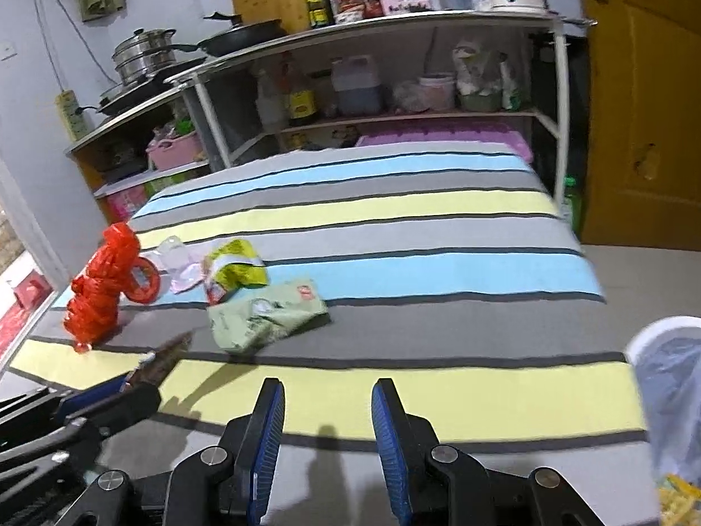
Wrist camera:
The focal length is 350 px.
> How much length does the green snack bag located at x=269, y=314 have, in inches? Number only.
3
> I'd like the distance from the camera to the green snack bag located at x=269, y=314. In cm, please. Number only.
22
